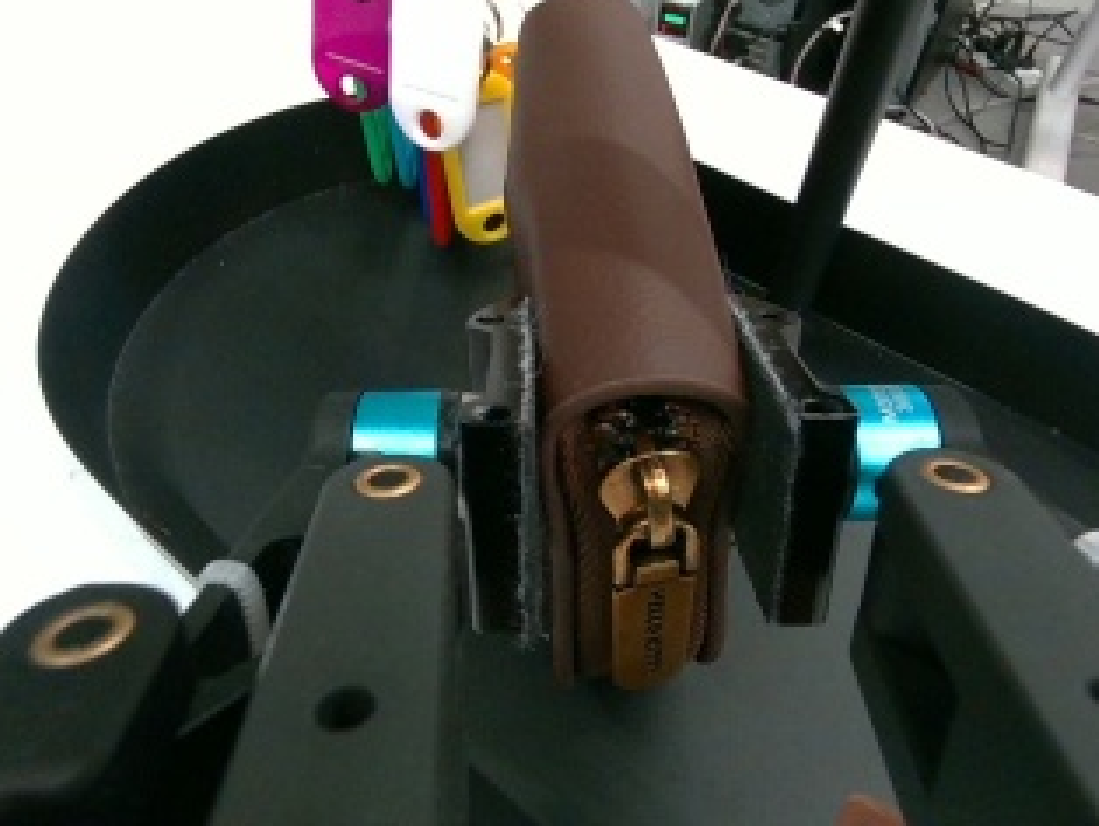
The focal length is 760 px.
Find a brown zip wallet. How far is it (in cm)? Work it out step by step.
Location: (642, 400)
Edges: (536, 348), (734, 327)
Apparent span = √((734 − 536)² + (348 − 327)²) = 199 px
Physical span ≈ 2.7 cm
Depth = focal length × physical span / apparent span = 760 × 2.7 / 199 = 10.3 cm
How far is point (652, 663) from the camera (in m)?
0.10
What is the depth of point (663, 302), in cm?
10.0
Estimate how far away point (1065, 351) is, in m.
0.17
